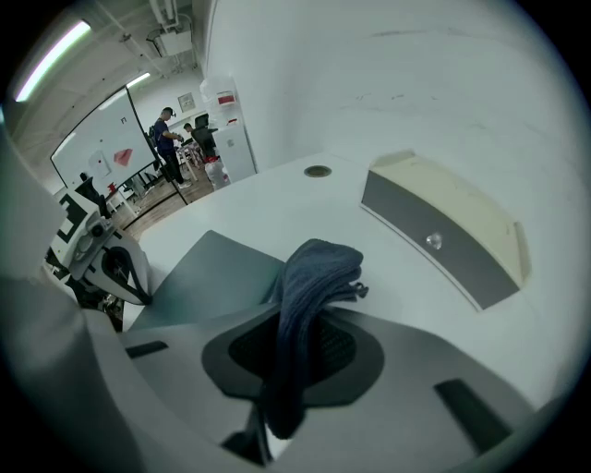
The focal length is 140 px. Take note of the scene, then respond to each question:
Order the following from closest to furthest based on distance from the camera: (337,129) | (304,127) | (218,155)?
1. (337,129)
2. (304,127)
3. (218,155)

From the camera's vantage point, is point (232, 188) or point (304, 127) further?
point (304, 127)

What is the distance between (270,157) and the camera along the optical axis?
837 millimetres

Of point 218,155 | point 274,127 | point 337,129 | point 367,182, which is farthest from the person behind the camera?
point 218,155

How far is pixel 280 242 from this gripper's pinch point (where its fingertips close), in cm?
9.9

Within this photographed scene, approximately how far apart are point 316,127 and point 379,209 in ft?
1.22

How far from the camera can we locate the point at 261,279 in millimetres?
146

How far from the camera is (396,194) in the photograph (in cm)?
15.2

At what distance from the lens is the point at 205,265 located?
6.53 inches

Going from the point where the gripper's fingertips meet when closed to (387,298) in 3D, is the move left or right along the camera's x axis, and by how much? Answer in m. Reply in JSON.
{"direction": "right", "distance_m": 0.104}

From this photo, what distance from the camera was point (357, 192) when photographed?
0.819 ft

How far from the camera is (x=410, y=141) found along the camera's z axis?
0.622ft

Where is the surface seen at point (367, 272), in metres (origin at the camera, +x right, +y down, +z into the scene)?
(0.083, 0.044, 0.149)

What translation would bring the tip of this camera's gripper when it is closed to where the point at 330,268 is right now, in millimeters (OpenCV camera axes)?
(31, -29, -13)

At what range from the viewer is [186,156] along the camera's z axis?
2052 mm

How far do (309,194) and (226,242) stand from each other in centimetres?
17.0

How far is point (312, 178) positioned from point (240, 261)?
23.6 cm

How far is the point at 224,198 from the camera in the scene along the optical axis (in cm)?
29.6

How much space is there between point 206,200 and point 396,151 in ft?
1.44

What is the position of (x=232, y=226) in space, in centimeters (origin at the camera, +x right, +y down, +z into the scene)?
(-10.9, -1.3, 22.9)

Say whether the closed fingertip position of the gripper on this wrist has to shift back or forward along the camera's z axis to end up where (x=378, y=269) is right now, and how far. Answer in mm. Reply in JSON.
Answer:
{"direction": "forward", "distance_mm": 42}

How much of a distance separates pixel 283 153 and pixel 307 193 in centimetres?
52.2

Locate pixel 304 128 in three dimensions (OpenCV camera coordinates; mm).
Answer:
(31, -383, 438)

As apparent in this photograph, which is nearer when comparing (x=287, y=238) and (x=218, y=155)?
(x=287, y=238)

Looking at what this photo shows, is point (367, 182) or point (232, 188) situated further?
point (232, 188)

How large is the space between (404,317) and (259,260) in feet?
0.56

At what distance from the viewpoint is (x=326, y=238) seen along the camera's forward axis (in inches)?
7.42
